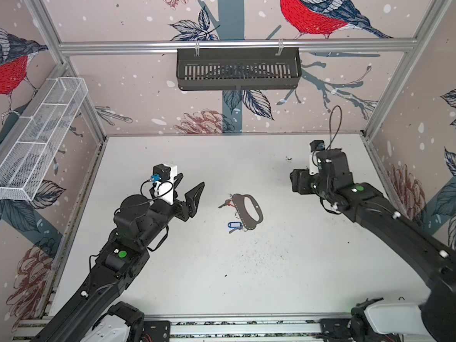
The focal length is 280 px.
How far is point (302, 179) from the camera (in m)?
0.76
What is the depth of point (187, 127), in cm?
128.2
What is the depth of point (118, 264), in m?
0.54
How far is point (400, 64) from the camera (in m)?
1.02
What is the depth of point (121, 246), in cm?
57.4
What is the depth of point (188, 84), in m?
0.95
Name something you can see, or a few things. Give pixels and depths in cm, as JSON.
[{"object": "black hanging wire basket", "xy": [219, 69], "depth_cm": 110.7}]
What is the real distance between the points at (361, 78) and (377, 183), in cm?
40.8
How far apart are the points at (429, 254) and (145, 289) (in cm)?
72.1
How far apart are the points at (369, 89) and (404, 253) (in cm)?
74.9
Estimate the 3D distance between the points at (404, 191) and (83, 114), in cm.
129.7
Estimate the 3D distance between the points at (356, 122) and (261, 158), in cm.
45.5
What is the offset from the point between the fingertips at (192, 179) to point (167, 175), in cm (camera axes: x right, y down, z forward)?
-4.2, -1.8, -12.1
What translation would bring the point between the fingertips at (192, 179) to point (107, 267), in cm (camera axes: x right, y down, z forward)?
-14.5, 15.4, -19.2
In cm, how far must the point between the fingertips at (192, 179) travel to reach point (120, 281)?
29.2
